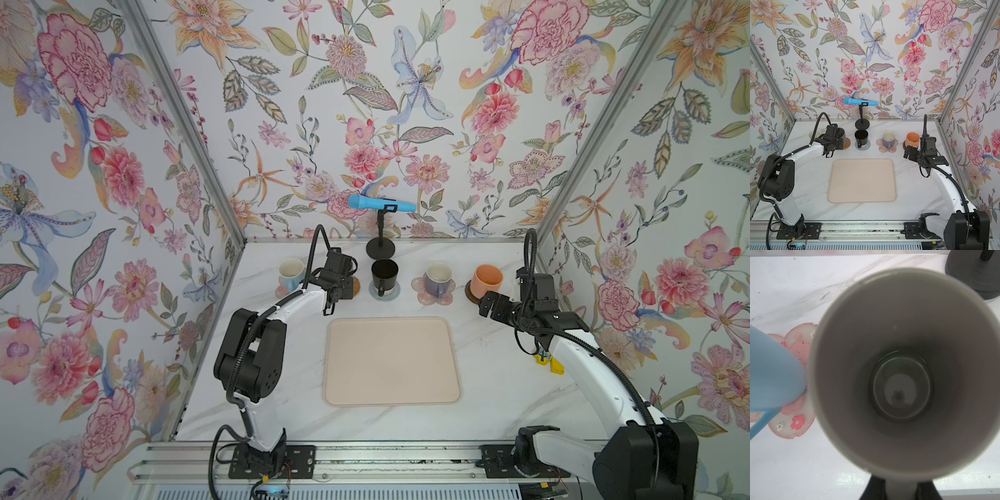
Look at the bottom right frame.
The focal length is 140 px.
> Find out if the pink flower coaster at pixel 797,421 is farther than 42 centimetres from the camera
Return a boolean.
false
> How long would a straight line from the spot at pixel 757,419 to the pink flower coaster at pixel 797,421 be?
5.5 centimetres
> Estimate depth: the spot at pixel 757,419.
22.0 centimetres
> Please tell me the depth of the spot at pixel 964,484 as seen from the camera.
15.5 centimetres
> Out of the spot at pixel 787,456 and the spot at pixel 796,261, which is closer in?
the spot at pixel 787,456
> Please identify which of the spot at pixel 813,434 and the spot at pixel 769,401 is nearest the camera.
the spot at pixel 769,401
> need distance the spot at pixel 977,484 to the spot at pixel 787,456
23.7 centimetres
